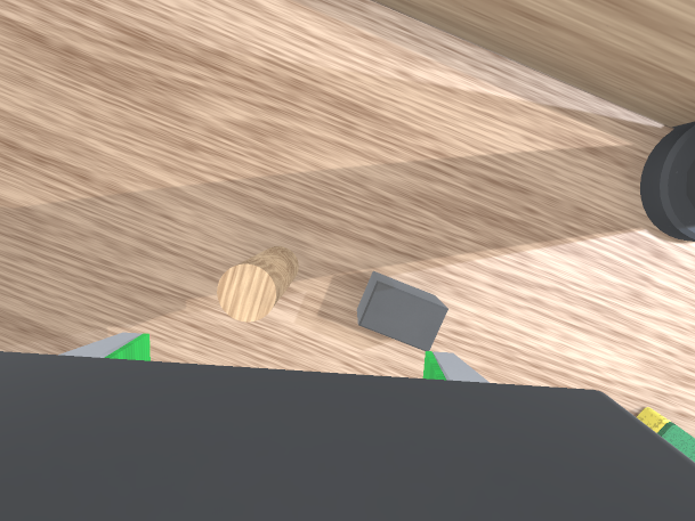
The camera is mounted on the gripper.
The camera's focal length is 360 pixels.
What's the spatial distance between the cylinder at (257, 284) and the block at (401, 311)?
around 102 mm
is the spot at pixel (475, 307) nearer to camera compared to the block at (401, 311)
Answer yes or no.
no
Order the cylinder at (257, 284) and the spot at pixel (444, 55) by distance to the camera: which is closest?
the cylinder at (257, 284)
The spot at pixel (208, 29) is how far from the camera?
around 254 mm
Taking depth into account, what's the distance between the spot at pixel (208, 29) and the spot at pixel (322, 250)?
around 181 mm
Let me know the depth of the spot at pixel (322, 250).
around 278 mm
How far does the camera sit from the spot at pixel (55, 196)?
around 271 mm
